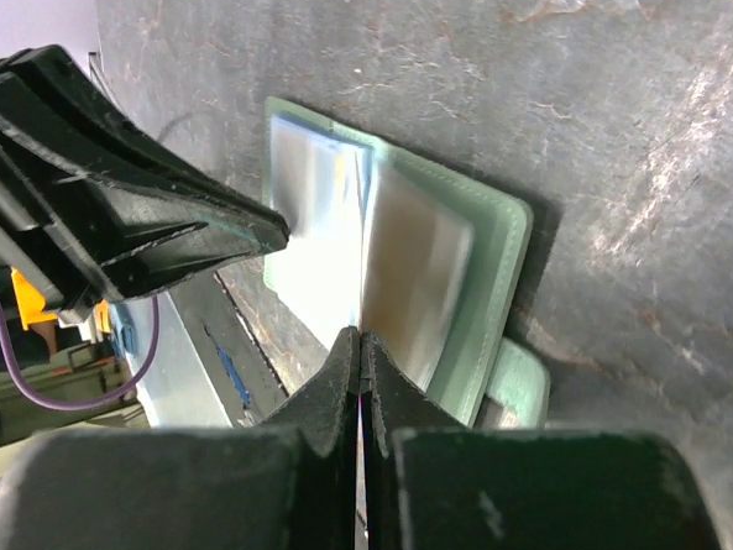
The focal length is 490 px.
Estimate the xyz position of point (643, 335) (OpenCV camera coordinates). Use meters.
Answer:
(0.065, 0.014, 0.113)

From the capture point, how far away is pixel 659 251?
0.349 feet

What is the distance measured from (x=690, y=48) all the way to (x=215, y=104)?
273 mm

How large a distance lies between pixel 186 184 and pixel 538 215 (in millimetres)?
150

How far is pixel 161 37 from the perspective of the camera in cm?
37.5

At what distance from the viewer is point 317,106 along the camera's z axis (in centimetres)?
21.0

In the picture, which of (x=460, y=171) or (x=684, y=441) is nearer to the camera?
(x=684, y=441)

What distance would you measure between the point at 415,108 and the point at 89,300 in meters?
0.165

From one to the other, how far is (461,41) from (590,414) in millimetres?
110

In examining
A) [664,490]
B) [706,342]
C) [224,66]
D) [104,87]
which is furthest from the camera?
[104,87]

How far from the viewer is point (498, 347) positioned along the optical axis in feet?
0.484

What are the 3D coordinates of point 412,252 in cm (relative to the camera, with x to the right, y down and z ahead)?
(1.5, -0.7, 15.6)

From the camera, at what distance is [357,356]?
4.61 inches

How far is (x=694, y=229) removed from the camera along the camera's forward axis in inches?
3.93

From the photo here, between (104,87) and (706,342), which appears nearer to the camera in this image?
(706,342)

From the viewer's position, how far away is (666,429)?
0.112 meters

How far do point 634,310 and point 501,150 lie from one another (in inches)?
2.17

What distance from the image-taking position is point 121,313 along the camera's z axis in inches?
31.97

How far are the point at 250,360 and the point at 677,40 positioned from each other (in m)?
0.308

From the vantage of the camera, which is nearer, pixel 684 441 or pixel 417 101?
pixel 684 441

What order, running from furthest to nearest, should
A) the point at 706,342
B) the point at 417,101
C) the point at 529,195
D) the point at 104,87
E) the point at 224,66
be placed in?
the point at 104,87 > the point at 224,66 > the point at 417,101 > the point at 529,195 > the point at 706,342

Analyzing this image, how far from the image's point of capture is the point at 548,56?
0.119 meters

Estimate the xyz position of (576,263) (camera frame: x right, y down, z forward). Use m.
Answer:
(0.054, -0.003, 0.123)
